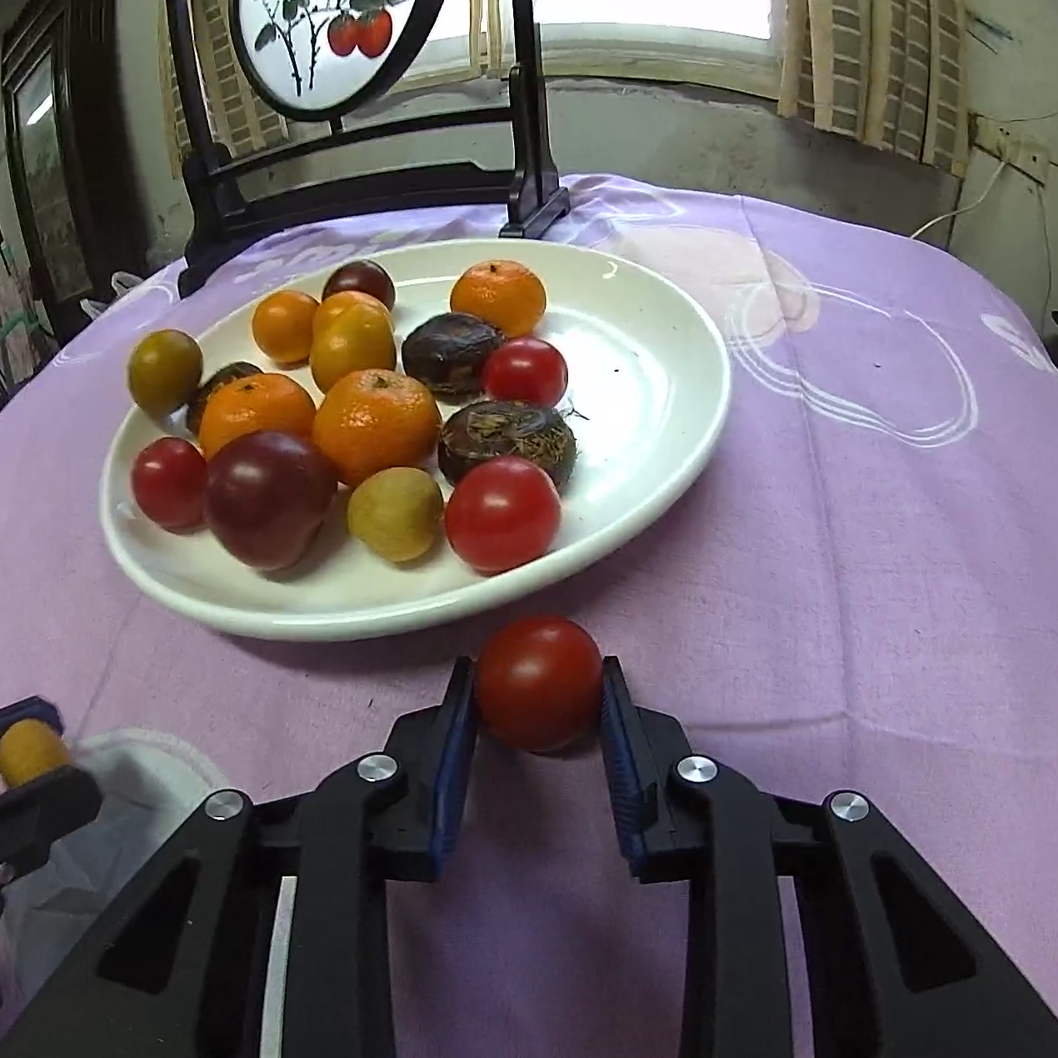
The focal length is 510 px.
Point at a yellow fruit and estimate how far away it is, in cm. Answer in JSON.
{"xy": [394, 511], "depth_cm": 13.6}
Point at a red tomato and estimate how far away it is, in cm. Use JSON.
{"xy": [501, 518], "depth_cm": 12.6}
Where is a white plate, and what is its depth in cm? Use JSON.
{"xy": [649, 367], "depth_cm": 20.5}
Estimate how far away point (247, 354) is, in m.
0.232
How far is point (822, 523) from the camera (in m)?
0.157
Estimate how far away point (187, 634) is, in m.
0.144
